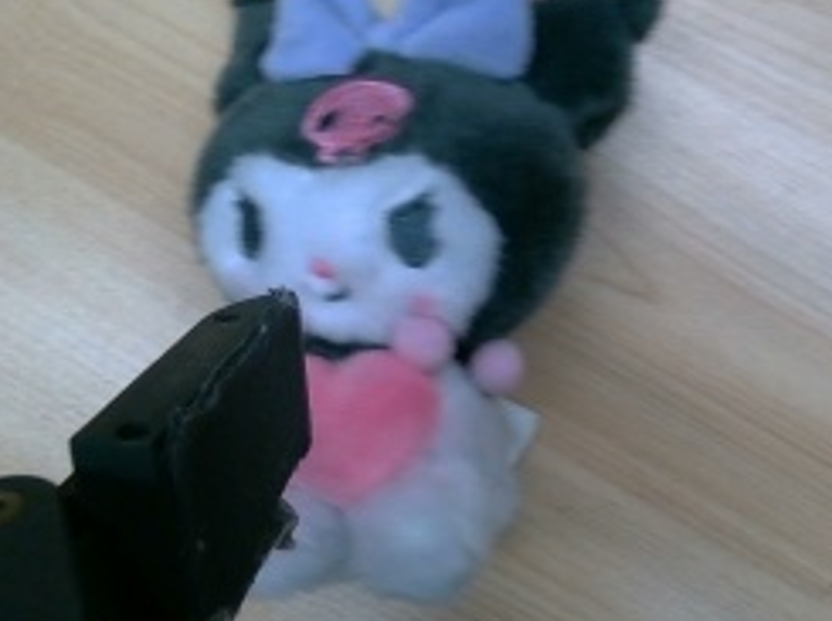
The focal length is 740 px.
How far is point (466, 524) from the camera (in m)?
0.117
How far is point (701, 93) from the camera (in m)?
0.171
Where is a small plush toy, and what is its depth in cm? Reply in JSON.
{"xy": [388, 195], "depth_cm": 11.9}
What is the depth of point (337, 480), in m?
0.117
